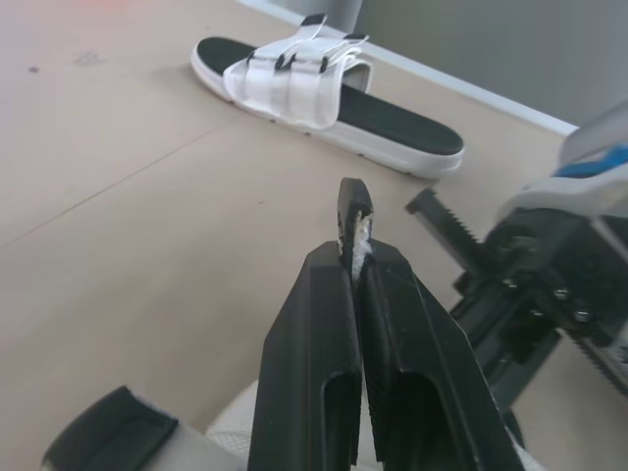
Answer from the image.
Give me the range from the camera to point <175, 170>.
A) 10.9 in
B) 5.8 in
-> A) 10.9 in
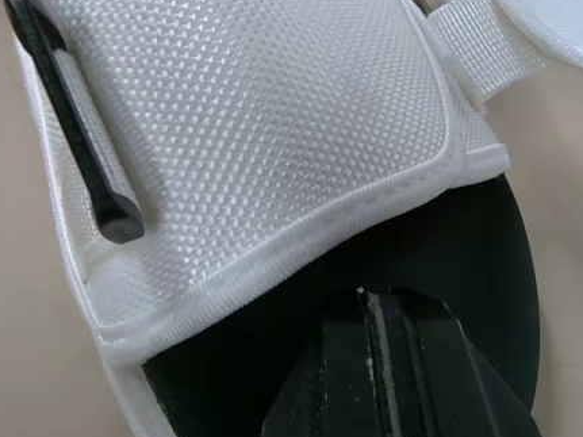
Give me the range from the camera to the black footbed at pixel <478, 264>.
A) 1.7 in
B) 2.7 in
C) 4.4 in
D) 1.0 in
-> C) 4.4 in
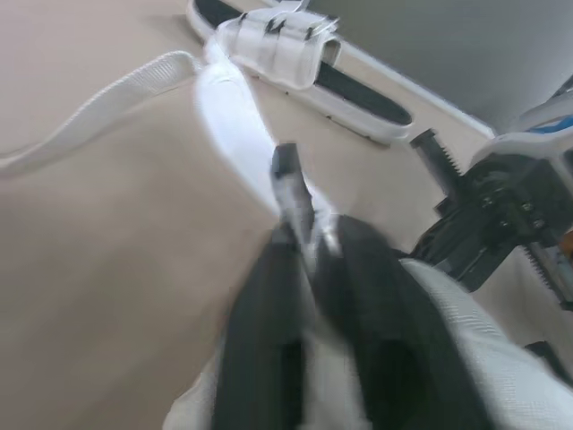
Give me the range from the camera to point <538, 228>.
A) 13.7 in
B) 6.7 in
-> B) 6.7 in
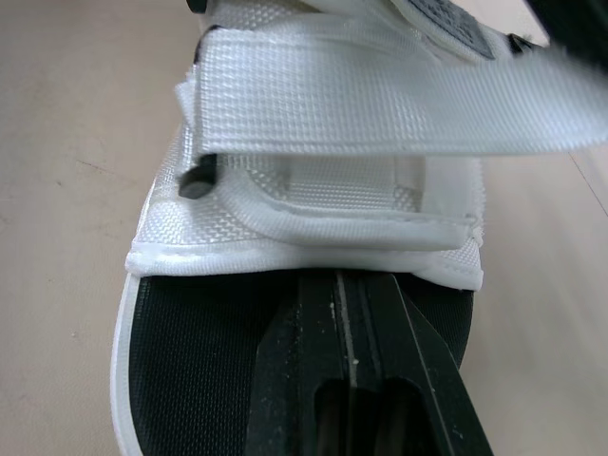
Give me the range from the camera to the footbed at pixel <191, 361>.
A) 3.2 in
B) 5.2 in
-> A) 3.2 in
